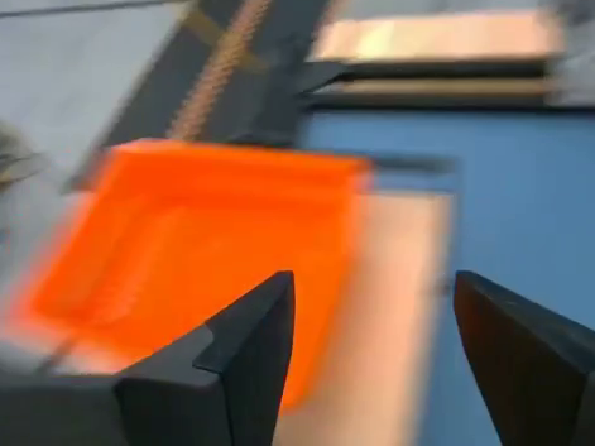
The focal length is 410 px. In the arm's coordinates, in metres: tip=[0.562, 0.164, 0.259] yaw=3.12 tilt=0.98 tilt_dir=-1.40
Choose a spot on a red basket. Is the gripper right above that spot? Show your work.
Red basket: at (202, 264)
Spot straight below the gripper: (418, 386)
Error right in the image ≈ -0.127 m
Error up in the image ≈ 0.079 m
Image right, in the arm's axes = (cos(yaw), sin(yaw)) = (cos(3.12), sin(3.12)) = (-1.000, 0.022)
Image up, in the arm's axes = (-sin(yaw), cos(yaw)) = (-0.022, -1.000)
Move = error right · image right + error up · image up = -0.127 · (-1.000, 0.022) + 0.079 · (-0.022, -1.000) = (0.125, -0.082) m
Goal = tip + move = (0.562, 0.164) + (0.125, -0.082) = (0.687, 0.082) m
Length of the move = √(0.125² + (-0.082)²) = 0.149 m
Lined up (within 0.02 m)? 0.149 ≥ 0.02, so no
